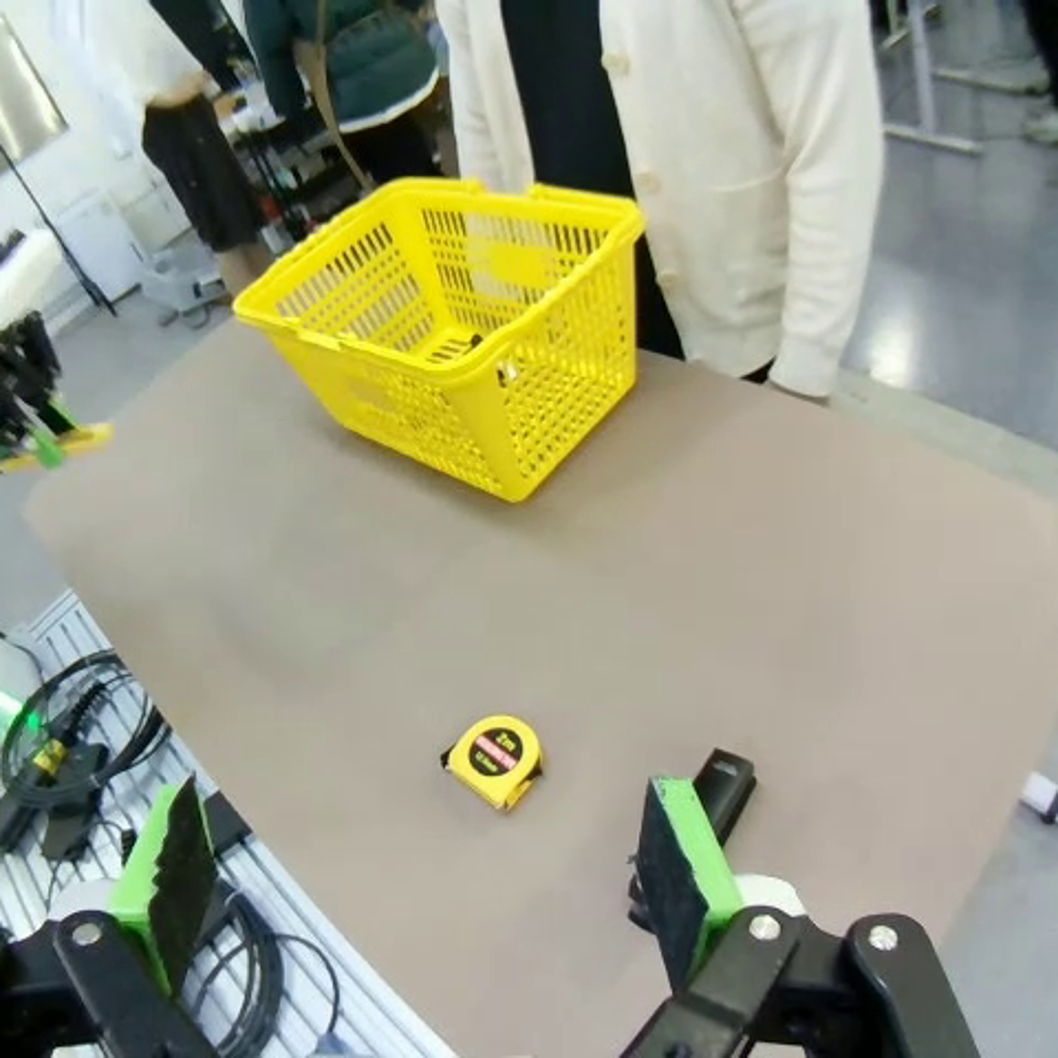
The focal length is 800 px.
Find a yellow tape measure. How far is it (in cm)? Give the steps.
Location: (492, 761)
Edge pixels: (472, 787), (531, 728)
Size in the image = √((531 − 472)² + (787 − 728)²) = 83 px
True size ≈ 5.8 cm
Depth = focal length × true size / size in the image = 800 × 5.8 / 83 = 55.9 cm
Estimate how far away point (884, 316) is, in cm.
193.4
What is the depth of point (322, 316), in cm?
83.1
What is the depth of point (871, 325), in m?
1.94
